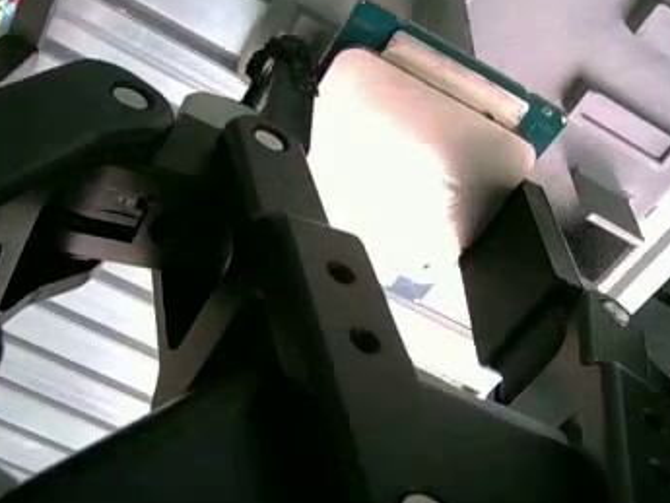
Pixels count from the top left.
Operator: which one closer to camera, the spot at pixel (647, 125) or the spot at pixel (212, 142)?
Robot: The spot at pixel (212, 142).
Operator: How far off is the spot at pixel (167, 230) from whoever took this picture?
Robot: 111 mm.
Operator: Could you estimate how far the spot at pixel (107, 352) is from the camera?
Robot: 486 mm.
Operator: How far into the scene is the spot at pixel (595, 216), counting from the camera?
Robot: 353 mm.
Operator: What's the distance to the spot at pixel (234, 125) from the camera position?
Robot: 112 mm.
